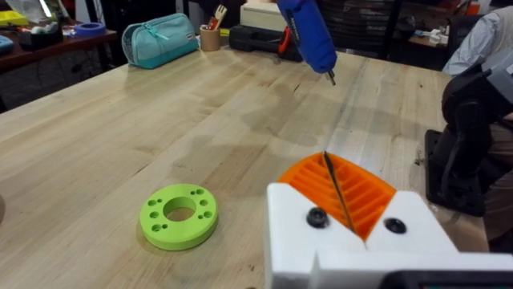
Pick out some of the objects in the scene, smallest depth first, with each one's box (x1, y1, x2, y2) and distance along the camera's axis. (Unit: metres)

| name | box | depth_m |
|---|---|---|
| green plastic ring | [139, 184, 218, 250] | 0.313 |
| blue electric screwdriver | [277, 0, 337, 85] | 0.382 |
| teal pencil case | [122, 13, 199, 69] | 0.689 |
| brown pen cup | [200, 26, 220, 51] | 0.835 |
| black tool case | [228, 25, 303, 62] | 0.846 |
| blue tape roll | [75, 22, 106, 36] | 1.256 |

